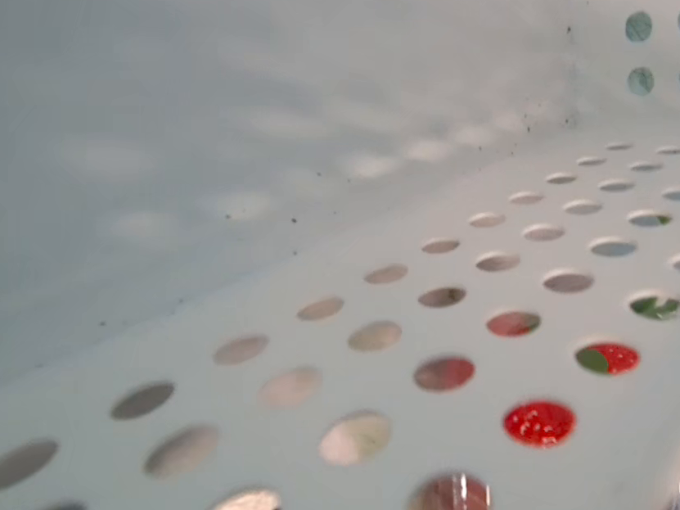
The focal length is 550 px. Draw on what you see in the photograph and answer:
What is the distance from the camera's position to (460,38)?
14.2 centimetres

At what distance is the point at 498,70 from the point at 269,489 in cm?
12.2

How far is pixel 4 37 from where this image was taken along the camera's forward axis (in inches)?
3.52

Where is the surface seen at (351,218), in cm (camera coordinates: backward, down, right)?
(-13.1, -0.8, 0.4)

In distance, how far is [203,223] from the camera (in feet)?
0.363

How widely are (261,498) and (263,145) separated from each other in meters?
0.067

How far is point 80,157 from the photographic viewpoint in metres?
0.097

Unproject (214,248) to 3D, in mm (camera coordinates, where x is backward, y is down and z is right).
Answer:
(-112, -2, -23)

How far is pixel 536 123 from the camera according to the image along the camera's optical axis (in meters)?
0.159

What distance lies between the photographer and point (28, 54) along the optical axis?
0.301 feet

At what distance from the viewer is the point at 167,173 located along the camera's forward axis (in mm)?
106

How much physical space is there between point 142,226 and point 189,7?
38mm

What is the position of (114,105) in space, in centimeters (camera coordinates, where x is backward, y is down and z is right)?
(-9.9, -2.4, -3.7)

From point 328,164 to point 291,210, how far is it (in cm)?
1.3

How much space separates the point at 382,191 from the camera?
0.441 feet

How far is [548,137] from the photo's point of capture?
6.35 inches
